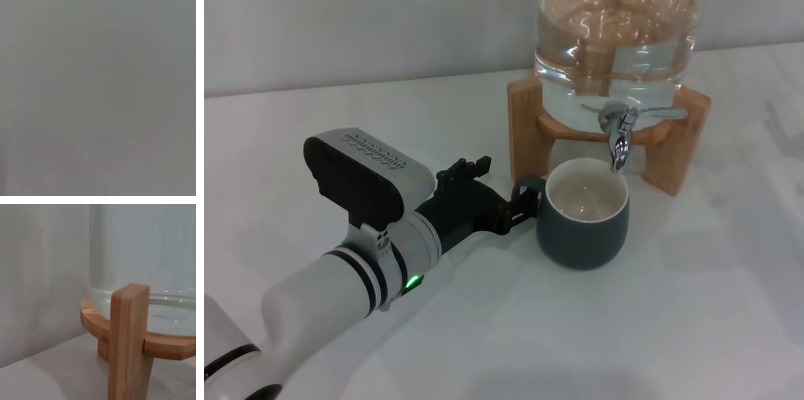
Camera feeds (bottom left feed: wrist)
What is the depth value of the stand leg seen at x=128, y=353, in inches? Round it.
approximately 7in
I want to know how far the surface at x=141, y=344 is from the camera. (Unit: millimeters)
approximately 207mm
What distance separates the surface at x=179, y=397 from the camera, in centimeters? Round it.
approximately 31cm
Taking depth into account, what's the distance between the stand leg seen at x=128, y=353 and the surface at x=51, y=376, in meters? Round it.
approximately 0.18m
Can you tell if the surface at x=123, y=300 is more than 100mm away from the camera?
yes
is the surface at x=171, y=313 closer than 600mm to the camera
yes
